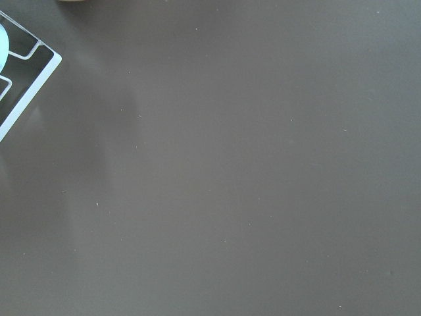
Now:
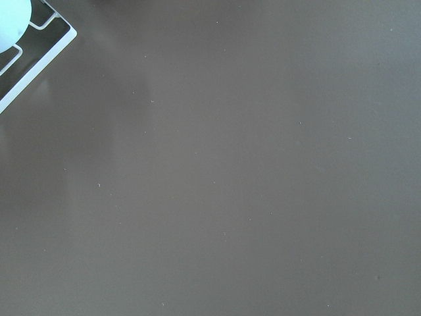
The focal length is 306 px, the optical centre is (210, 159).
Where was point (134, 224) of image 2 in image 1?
[135, 239]
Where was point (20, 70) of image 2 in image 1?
[12, 100]
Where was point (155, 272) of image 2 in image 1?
[160, 286]
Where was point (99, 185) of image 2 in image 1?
[97, 204]
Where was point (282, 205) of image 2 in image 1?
[281, 206]
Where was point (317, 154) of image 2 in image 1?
[312, 150]
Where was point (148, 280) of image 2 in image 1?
[154, 293]
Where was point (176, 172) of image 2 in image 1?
[171, 183]
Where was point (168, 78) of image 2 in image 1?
[154, 90]
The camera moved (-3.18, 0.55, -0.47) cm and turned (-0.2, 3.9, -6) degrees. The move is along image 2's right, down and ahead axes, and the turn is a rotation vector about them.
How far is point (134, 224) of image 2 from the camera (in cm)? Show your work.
Match in image 1: (135, 239)
Lens distortion: small
Without the rotation = (135, 239) rotated by (0.2, -3.9, 6) degrees = (104, 230)
Shift in x = 104 − 134 = -30 px
Pixels from centre = 104 − 210 = -106 px
Depth = (focal length × move right − pixels from centre × move ahead) / shift = (306 × (-3.18) − (-106) × (-0.47)) / (-30) = (-973.08 − 49.82) / (-30) = -1022.9 / (-30) = 34.1 cm
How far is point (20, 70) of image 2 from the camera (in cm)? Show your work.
Match in image 1: (12, 100)
Lens distortion: small
Without the rotation = (12, 100) rotated by (0.2, -3.9, 6) degrees = (-11, 74)
Shift in x = -11 − 20 = -31 px
Pixels from centre = -11 − 210 = -221 px
Depth = (focal length × move right − pixels from centre × move ahead) / shift = (306 × (-3.18) − (-221) × (-0.47)) / (-31) = (-973.08 − 103.87) / (-31) = -1076.95 / (-31) = 34.7 cm
